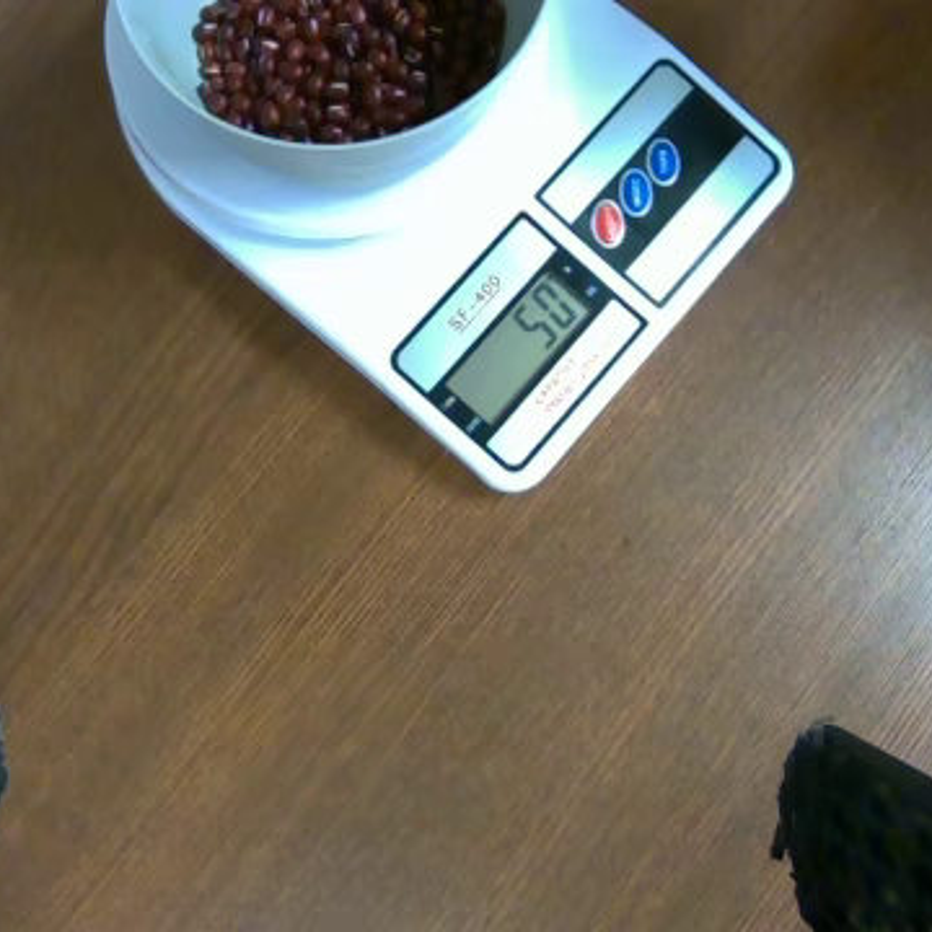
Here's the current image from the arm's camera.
the scale @ (493, 280) offset from gripper (L/R): 2.9 cm to the right
the scale @ (493, 280) vertical displacement from gripper boresight, wrist camera: 0.6 cm up
the scale @ (493, 280) along-axis offset from fingertips: 20.4 cm
